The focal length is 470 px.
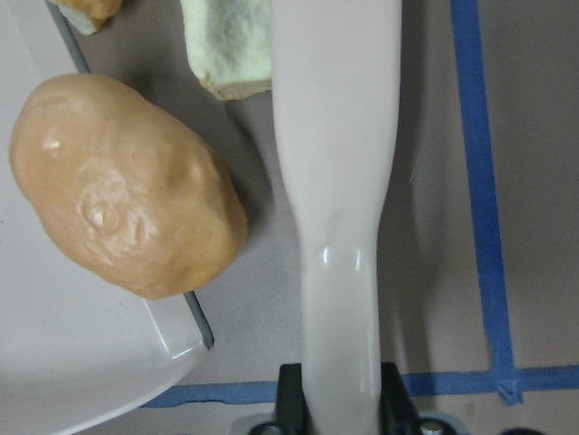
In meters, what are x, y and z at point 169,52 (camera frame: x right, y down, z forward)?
(-0.052, -0.072, 0.208)

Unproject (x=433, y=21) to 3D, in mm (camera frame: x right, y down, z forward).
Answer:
(57, -77, 184)

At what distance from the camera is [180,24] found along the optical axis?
8.10 inches

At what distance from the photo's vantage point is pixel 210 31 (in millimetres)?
164

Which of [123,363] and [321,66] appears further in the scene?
[123,363]

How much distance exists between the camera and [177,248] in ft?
0.543

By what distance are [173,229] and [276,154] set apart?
0.198ft

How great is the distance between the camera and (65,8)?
0.619ft

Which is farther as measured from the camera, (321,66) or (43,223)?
(43,223)

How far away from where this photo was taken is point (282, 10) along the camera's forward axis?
0.135 m

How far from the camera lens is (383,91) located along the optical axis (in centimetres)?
13.4

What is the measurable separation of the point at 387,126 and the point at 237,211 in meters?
0.072

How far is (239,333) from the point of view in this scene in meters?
0.211

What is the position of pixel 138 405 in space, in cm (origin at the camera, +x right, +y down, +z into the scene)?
(-6.6, 8.2, 20.7)

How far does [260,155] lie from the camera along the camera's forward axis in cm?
20.3

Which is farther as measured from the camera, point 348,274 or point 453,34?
point 453,34

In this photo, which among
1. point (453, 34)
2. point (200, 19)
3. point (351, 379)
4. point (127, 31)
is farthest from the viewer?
point (127, 31)

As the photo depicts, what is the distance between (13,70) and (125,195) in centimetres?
11.5

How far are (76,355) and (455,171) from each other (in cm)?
19.4

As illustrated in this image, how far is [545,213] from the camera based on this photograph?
0.596 feet

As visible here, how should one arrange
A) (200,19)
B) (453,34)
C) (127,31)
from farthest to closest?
(127,31)
(453,34)
(200,19)

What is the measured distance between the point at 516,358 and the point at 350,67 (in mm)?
136

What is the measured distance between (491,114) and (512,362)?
10.0cm
